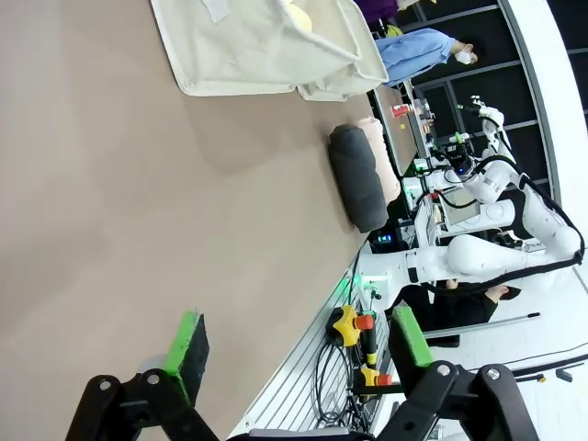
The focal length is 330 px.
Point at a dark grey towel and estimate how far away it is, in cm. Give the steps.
Pixel: (350, 151)
Opposite edges: (342, 125), (372, 230)
Span in pixels = √((372 - 342)² + (230 - 125)²) = 109 px
True span ≈ 21.0 cm
Distance from the camera = focal length × true span / span in pixels = 330 × 21.0 / 109 = 63.6 cm
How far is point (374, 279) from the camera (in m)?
1.002
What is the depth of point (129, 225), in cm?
23.8
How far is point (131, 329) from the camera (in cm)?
22.1
